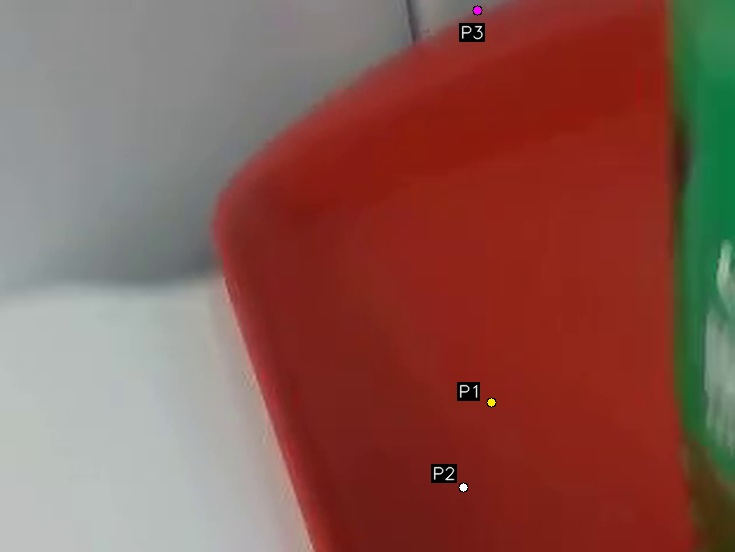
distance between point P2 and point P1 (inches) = 1.0
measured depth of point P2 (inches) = 12.6
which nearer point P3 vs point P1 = point P1
